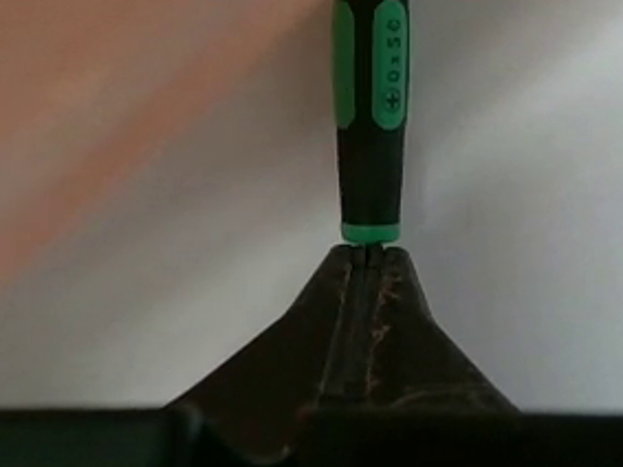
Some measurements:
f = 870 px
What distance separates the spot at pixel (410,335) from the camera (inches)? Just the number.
4.0
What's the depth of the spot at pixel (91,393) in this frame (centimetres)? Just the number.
16.8
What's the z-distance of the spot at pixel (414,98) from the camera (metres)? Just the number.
0.154
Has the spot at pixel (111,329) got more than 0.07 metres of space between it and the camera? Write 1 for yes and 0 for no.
1
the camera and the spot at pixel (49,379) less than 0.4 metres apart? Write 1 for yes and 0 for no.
1
